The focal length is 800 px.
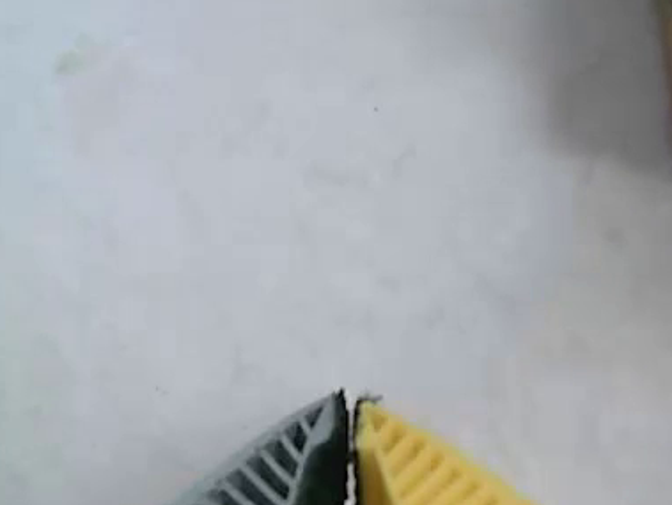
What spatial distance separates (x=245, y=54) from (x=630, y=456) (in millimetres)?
176

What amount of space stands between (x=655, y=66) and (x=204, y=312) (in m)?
0.147

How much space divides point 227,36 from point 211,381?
0.419 ft

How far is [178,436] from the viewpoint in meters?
0.202

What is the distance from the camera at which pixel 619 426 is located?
177 millimetres

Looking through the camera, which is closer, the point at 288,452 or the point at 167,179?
the point at 288,452

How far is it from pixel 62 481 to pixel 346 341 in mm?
77

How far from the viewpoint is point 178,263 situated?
0.231m

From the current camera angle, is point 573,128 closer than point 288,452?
No

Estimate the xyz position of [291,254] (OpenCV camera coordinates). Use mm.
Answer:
(-12, 1, 224)

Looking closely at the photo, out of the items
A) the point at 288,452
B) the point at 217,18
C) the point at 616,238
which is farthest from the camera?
the point at 217,18

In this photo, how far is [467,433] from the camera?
0.185 metres

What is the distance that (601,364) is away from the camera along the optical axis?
186mm

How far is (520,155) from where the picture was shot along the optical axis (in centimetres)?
22.4

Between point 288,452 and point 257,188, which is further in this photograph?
point 257,188

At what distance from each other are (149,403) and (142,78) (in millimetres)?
119

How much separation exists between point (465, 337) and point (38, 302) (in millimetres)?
122

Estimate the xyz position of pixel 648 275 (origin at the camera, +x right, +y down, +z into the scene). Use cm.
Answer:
(7.8, 0.6, 19.6)

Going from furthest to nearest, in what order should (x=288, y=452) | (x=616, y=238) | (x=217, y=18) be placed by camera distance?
(x=217, y=18), (x=616, y=238), (x=288, y=452)

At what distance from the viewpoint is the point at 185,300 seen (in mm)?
224

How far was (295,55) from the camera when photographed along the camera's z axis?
0.265m

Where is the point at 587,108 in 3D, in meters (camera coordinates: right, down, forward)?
(0.073, -0.042, 0.228)

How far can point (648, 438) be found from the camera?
0.572ft
